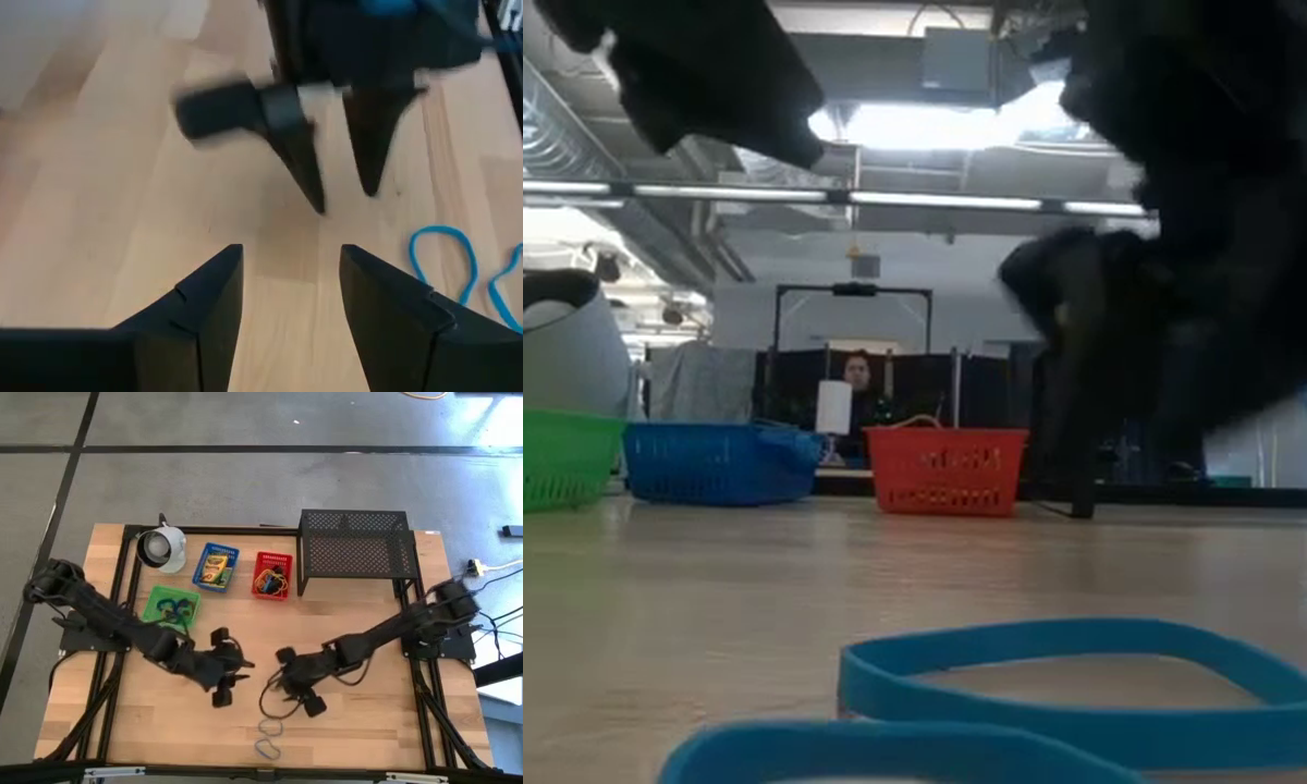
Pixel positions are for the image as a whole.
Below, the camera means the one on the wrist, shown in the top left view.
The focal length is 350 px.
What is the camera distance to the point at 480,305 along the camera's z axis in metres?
0.252

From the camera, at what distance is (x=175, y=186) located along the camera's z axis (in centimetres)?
28.9

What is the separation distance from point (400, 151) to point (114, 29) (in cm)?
32.4

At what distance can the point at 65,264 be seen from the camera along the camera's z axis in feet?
0.827

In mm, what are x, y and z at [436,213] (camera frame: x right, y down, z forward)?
(143, 14, 288)

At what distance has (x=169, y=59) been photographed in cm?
36.2

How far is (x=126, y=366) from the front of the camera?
3.5cm

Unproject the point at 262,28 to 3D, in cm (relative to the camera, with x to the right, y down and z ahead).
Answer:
(0.2, -18.6, 39.3)

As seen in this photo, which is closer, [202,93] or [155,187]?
[202,93]

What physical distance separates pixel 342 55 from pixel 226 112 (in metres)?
0.062

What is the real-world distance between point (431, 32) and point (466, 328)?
12.7 cm

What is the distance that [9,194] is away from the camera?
27.8cm

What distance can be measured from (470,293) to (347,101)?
0.165 metres

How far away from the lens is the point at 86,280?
0.247 metres

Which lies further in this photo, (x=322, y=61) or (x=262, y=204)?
(x=262, y=204)

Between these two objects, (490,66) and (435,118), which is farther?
(490,66)

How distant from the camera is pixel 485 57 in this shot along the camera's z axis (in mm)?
389
